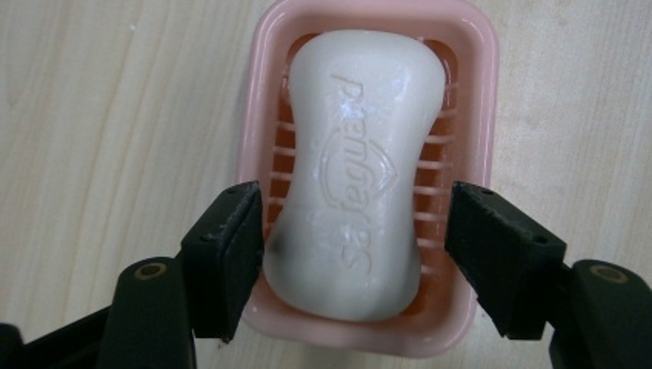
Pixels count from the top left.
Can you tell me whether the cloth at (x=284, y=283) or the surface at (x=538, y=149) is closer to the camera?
not in view
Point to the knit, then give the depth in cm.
no knit in view
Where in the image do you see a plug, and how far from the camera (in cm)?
plug not visible
Identify the one closer to the camera: the pink ribbed soap dish at (x=480, y=99) or the surface at (x=68, y=192).
the pink ribbed soap dish at (x=480, y=99)
